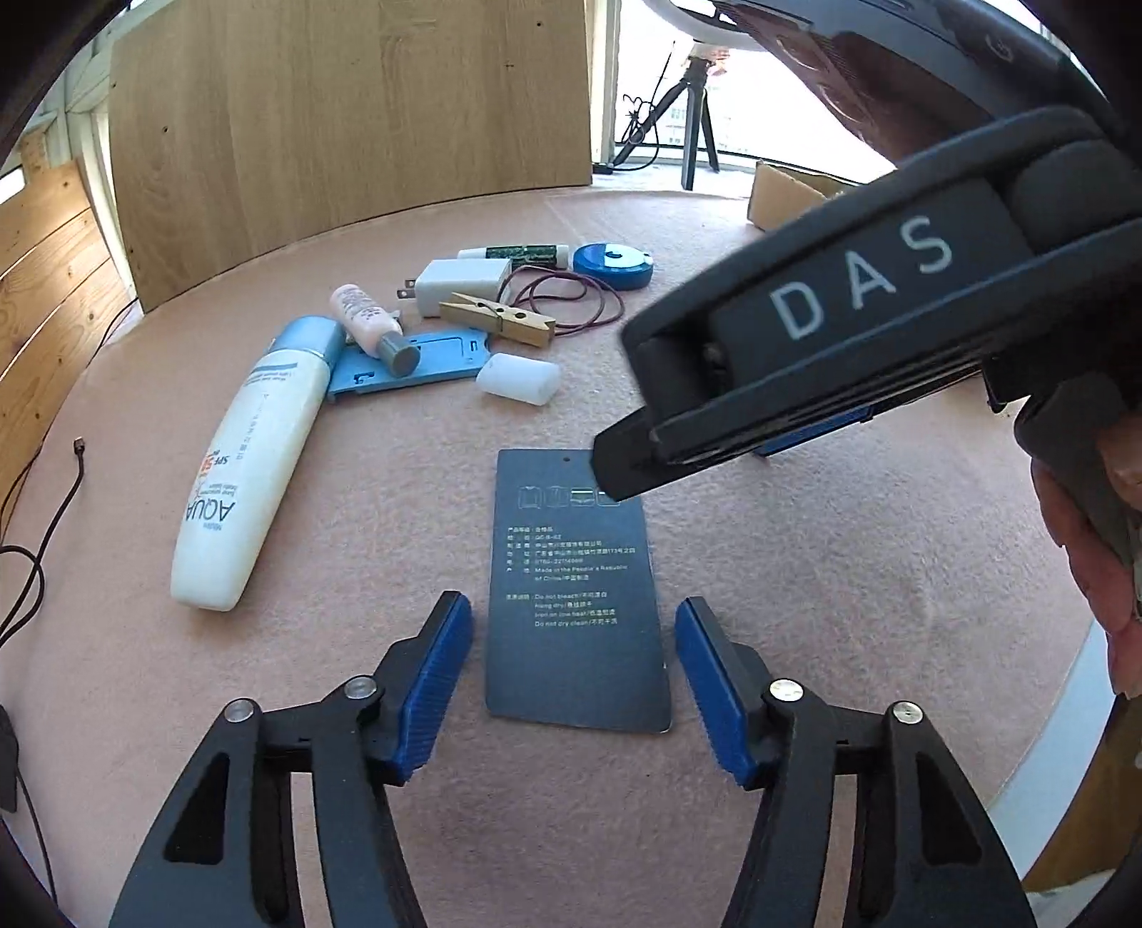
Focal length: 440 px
Suppose the wrist-camera picture is spun 180 degrees. Of the white AQUA sunscreen bottle at 255,449 or the black card at 572,607, which ends up closer to the image's top?
Options: the white AQUA sunscreen bottle | the black card
the black card
With a barrier placed midway between the black card at 572,607 and the white AQUA sunscreen bottle at 255,449, which side of it in the image, right or left, would the arm reach to grab the white AQUA sunscreen bottle at 255,449?
Options: left | right
left
Suppose the image is a map with north at the bottom. Is the white AQUA sunscreen bottle at 255,449 north of the black card at 572,607?
Options: no | yes
no
If the white AQUA sunscreen bottle at 255,449 is handed over to where the black card at 572,607 sits, which way does it travel in the image, left or right?
Options: left | right
right
